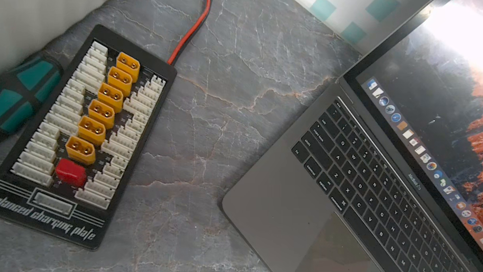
**Suppose the right side of the image were blacked out. Would the laptop be hidden?**
Yes.

**Of the two sideways gaps around the laptop, is the gap to the left border the larger one?**
Yes.

